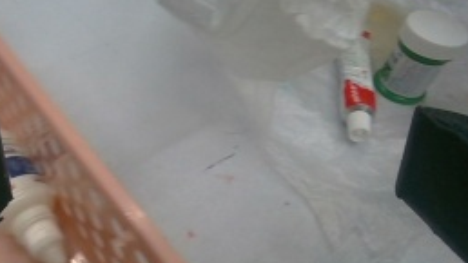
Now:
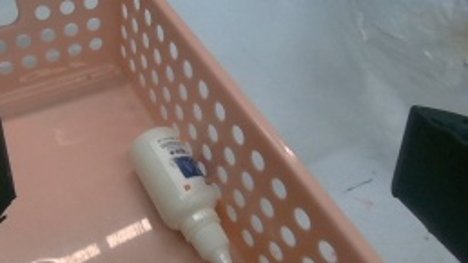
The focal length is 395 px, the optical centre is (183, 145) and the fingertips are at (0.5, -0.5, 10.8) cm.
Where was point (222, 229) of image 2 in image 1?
[55, 225]
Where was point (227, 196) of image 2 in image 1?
[59, 191]
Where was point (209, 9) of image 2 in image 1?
[72, 9]
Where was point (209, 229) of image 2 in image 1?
[37, 227]
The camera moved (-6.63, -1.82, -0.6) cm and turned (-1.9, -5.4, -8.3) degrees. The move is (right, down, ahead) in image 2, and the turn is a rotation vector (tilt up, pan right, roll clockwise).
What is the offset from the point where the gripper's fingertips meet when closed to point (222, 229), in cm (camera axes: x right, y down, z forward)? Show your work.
Match in image 1: (55, 225)
Lens distortion: small
With the camera's turn undone = (55, 225) rotated by (1.9, 5.4, 8.3) degrees = (87, 194)
Disparity in x = 87 - 222 = -135 px
Pixels from centre = 87 - 183 = -96 px
Depth = (focal length × move right - pixels from centre × move ahead) / disparity = (395 × (-6.63) - (-96) × (-0.6)) / (-135) = (-2618.85 - 57.6) / (-135) = -2676.45 / (-135) = 19.8 cm
Right of the camera = (x - centre x) × depth / focal length = (222 - 183) × 19.8 / 395 = 2.0 cm
Down from the camera = (y - centre y) × depth / focal length = (229 - 145) × 19.8 / 395 = 4.2 cm
Offset = (right, down, depth) - fingertips = (2.0, 4.2, 19.8) - (0.5, -0.5, 10.8) = (1.5, 4.7, 9.0) cm
Between the fingers? no
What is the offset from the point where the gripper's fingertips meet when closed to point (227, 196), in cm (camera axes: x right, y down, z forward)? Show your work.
Match in image 1: (59, 191)
Lens distortion: small
With the camera's turn undone = (59, 191) rotated by (1.9, 5.4, 8.3) degrees = (95, 162)
Disparity in x = 95 - 227 = -132 px
Pixels from centre = 95 - 183 = -88 px
Depth = (focal length × move right - pixels from centre × move ahead) / disparity = (395 × (-6.63) - (-88) × (-0.6)) / (-132) = (-2618.85 - 52.8) / (-132) = -2671.65 / (-132) = 20.2 cm
Right of the camera = (x - centre x) × depth / focal length = (227 - 183) × 20.2 / 395 = 2.3 cm
Down from the camera = (y - centre y) × depth / focal length = (196 - 145) × 20.2 / 395 = 2.6 cm
Offset = (right, down, depth) - fingertips = (2.3, 2.6, 20.2) - (0.5, -0.5, 10.8) = (1.8, 3.1, 9.4) cm
Between the fingers? no
